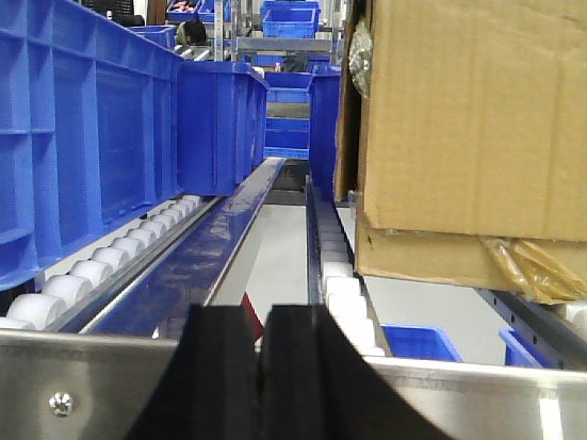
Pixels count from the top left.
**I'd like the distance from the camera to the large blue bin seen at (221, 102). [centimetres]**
Approx. 65.9 cm.

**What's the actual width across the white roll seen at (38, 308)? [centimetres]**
Approx. 1.7 cm.

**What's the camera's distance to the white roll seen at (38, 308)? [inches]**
Approx. 11.2 in.

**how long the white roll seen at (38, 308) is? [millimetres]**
Approx. 26 mm.

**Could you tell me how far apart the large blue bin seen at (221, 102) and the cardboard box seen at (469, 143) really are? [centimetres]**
Approx. 38.9 cm.

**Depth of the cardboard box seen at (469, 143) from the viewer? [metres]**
Approx. 0.323 m.

